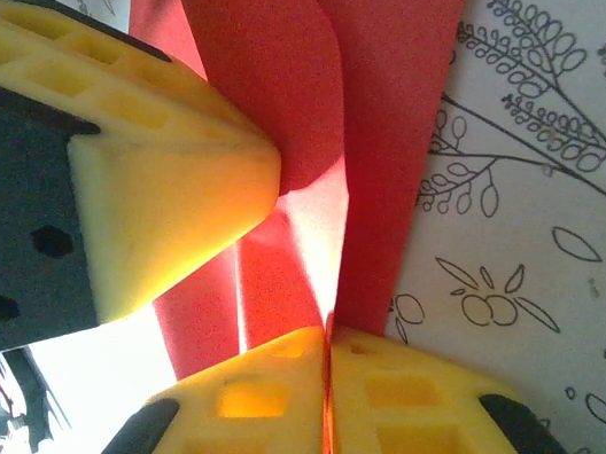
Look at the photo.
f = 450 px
To bring the fingertips to the paper near column 395, row 42, the gripper must move 1.0 centimetres to the right, 6.1 centimetres up and 0.2 centimetres forward.
